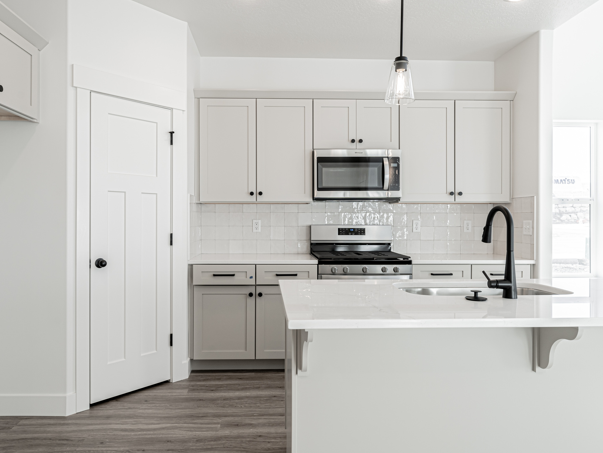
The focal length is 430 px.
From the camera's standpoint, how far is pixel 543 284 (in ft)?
6.75

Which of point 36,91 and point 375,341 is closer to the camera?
point 375,341

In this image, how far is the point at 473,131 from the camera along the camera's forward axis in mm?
3746

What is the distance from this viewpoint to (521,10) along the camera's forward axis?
3064mm

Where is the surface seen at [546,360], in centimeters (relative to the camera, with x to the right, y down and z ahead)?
(91, 50, 166)

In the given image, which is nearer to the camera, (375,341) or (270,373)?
(375,341)

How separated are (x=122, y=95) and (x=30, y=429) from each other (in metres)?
2.06

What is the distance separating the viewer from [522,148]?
3.63 m

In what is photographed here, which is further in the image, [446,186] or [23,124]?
[446,186]

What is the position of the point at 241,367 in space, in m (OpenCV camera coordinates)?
(-0.49, 1.13, 3.44)

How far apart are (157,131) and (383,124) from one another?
187 cm

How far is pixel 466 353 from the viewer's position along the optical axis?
1.70 metres

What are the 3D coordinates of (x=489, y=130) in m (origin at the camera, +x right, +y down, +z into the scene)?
(1.60, -0.82, 3.75)

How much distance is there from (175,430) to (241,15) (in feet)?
9.06

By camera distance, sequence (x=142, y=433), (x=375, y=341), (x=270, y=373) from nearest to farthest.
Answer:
1. (x=375, y=341)
2. (x=142, y=433)
3. (x=270, y=373)

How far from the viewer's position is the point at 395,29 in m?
3.32

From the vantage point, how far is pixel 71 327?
8.32 feet

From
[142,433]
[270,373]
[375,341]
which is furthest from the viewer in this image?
[270,373]

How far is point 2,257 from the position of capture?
2462mm

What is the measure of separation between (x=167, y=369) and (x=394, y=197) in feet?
7.37

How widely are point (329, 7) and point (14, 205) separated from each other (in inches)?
94.5

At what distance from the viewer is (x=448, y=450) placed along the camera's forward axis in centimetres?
170

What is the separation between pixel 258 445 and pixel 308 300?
111cm
